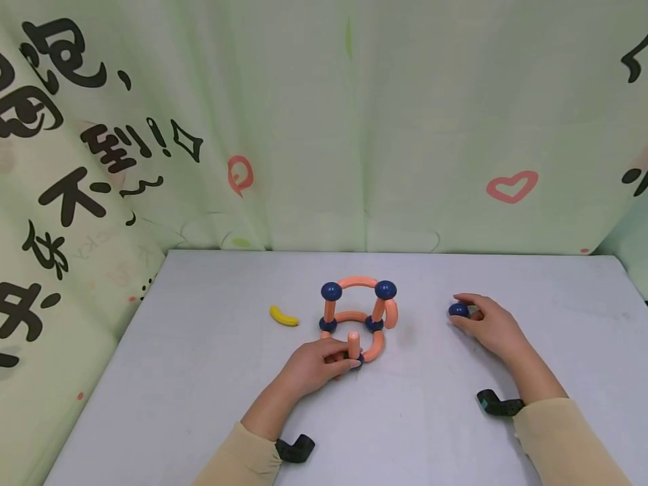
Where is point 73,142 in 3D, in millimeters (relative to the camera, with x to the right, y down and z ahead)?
(-417, -187, 523)

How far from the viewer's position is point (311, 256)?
0.771 metres

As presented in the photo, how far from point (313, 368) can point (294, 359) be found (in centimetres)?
3.7

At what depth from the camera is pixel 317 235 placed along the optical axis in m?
0.743

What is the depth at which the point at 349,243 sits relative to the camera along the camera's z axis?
2.469ft

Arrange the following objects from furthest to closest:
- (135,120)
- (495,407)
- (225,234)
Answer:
(225,234), (135,120), (495,407)

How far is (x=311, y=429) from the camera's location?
51.1cm

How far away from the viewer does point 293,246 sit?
30.39 inches

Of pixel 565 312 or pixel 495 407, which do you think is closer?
pixel 495 407

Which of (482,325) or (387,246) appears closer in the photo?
(482,325)

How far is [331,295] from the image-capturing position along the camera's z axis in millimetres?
537

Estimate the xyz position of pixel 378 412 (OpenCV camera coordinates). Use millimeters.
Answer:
(86, 298, 529)

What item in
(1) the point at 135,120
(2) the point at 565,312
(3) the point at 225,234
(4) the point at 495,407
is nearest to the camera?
(4) the point at 495,407

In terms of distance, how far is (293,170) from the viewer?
2.056ft

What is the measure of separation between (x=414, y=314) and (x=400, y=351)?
0.085 metres

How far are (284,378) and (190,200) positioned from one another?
1.483 ft

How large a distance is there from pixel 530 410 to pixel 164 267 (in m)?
0.742

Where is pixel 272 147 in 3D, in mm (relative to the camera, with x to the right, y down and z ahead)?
(-94, -194, 594)

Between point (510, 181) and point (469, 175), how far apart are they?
7.4 centimetres

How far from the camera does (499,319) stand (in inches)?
21.94

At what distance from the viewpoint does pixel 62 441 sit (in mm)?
510

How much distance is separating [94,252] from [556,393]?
0.791m

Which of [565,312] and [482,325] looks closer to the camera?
[482,325]
